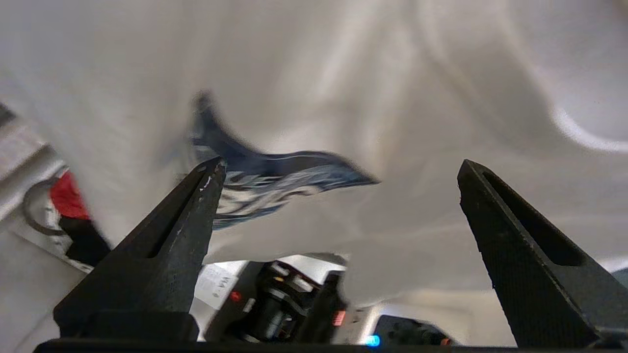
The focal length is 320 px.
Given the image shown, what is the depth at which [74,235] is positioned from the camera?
69.9 centimetres

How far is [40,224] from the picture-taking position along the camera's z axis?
2.230ft

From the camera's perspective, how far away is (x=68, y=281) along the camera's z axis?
80.5 cm
